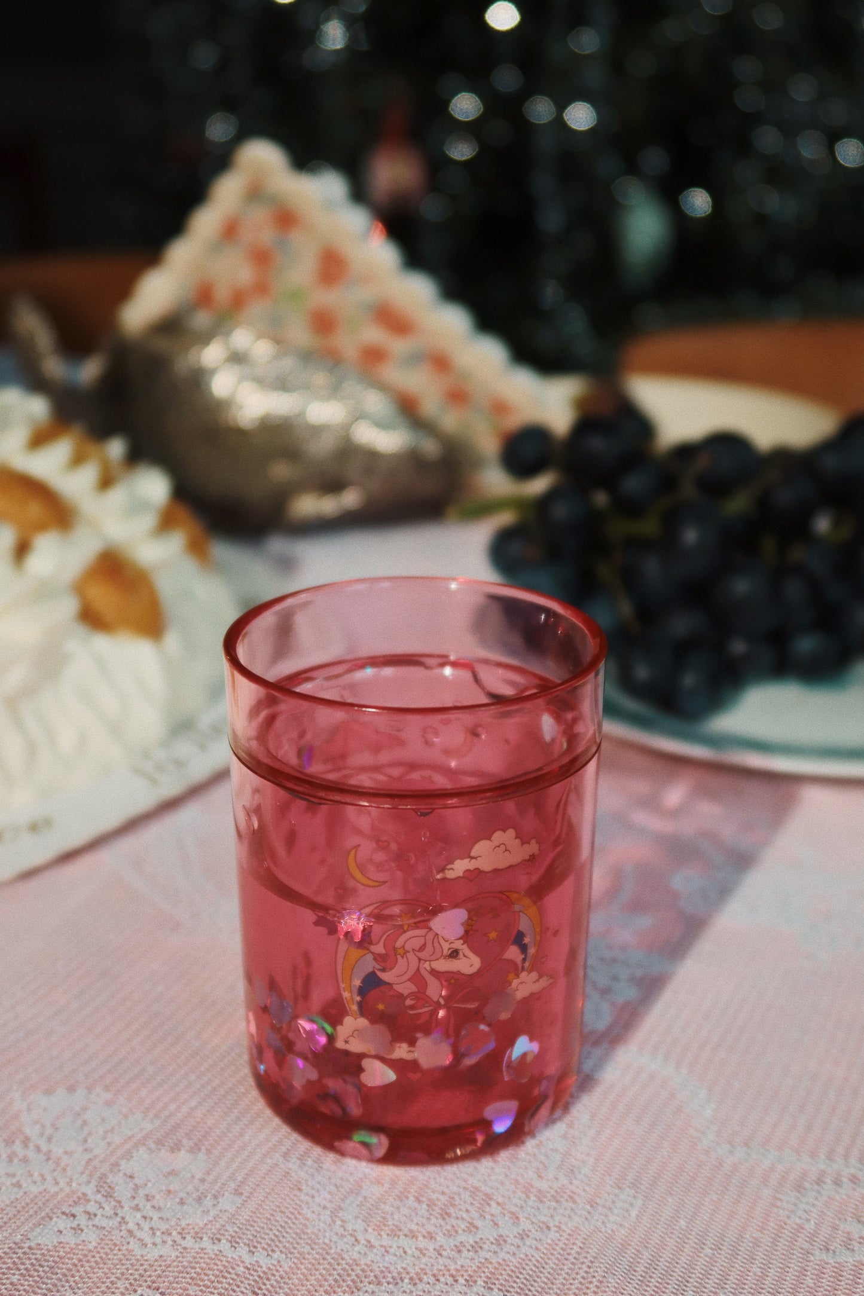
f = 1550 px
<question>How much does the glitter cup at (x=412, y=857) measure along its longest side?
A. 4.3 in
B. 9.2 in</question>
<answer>A</answer>
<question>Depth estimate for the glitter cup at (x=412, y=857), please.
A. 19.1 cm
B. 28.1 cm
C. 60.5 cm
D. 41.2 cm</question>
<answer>B</answer>
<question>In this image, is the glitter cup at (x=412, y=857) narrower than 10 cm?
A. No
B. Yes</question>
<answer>B</answer>
